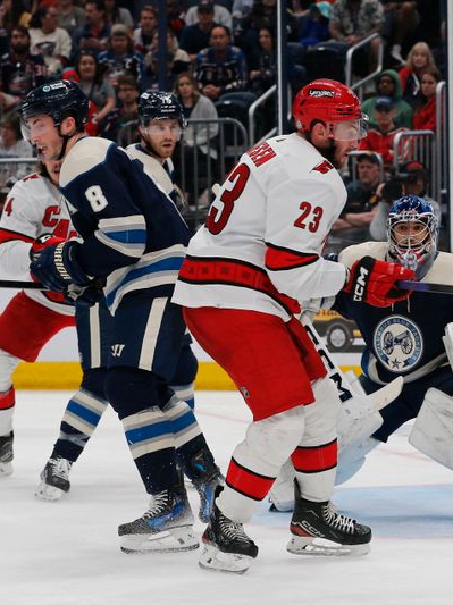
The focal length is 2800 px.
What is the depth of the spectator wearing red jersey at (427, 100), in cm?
1696.9
